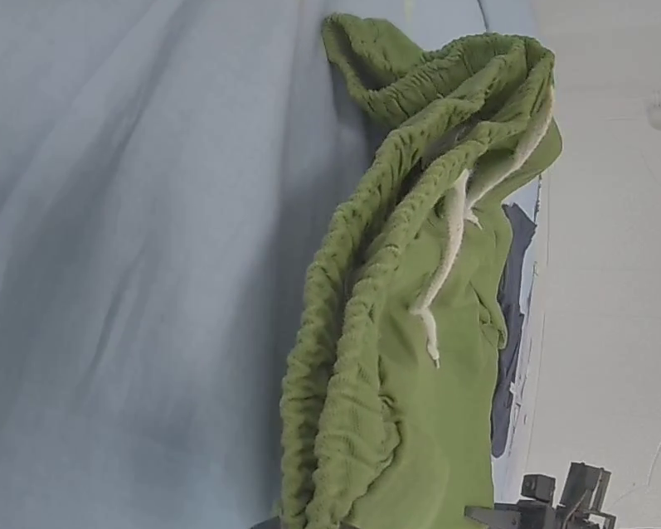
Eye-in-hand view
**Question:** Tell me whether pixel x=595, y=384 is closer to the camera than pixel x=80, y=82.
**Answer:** No.

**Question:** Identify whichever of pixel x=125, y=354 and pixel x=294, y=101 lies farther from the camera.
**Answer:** Pixel x=294, y=101.

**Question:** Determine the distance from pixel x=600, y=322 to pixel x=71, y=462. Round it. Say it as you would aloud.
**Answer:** One hundred sixteen centimetres.

